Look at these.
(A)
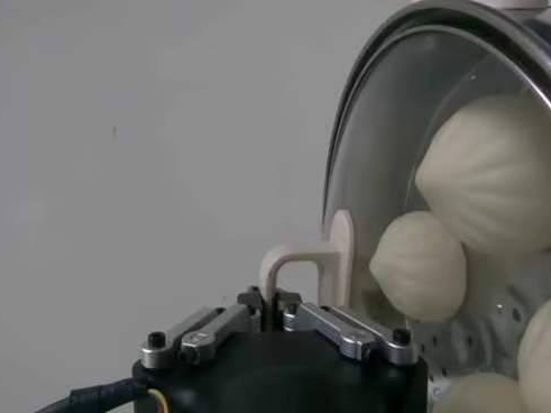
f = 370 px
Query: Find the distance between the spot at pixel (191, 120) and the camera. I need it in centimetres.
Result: 46.1 centimeters, roughly.
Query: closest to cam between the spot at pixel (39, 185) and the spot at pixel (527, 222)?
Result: The spot at pixel (527, 222), I think.
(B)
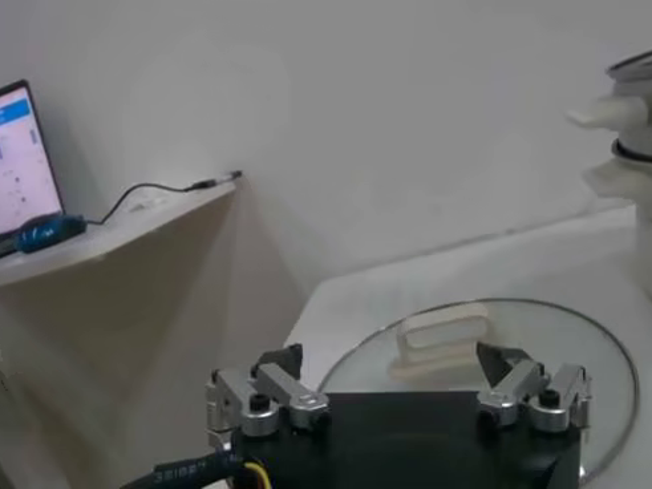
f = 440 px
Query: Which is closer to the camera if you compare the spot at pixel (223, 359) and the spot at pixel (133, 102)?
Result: The nearer one is the spot at pixel (133, 102).
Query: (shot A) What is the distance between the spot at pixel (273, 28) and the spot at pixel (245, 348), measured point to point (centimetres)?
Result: Straight line: 40.2 centimeters.
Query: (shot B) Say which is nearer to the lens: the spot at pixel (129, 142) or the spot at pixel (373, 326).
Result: The spot at pixel (373, 326) is closest.
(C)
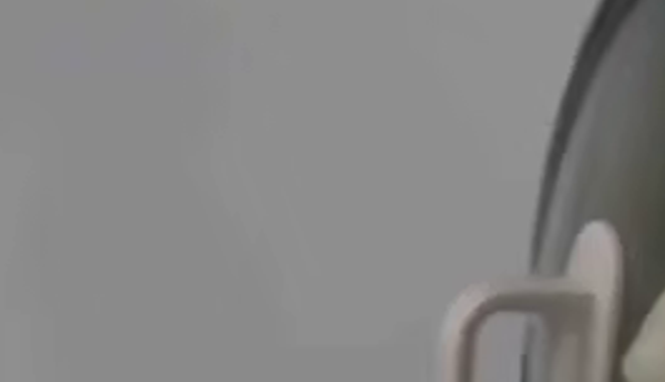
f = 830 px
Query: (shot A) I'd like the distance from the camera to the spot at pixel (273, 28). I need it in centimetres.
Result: About 45.1 centimeters.
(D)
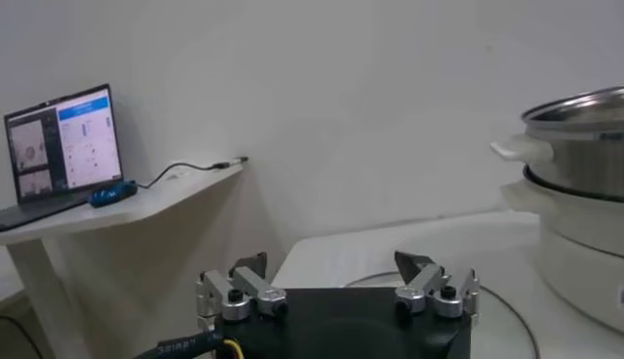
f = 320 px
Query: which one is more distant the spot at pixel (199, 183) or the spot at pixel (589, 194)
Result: That would be the spot at pixel (199, 183).
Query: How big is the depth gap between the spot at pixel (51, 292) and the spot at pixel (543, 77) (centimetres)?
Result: About 15.2 centimeters further away.
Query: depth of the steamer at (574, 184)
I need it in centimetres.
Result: Estimated at 30.8 centimeters.
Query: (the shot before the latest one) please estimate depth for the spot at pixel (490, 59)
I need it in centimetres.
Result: I'd estimate 52.4 centimeters.
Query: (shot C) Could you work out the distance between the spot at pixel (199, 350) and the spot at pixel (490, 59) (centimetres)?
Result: 25.6 centimeters or so.
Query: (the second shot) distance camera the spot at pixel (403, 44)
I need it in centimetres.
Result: It's roughly 62.7 centimeters from the lens.
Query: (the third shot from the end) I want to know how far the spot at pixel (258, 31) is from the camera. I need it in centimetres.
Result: Maybe 66.1 centimeters.
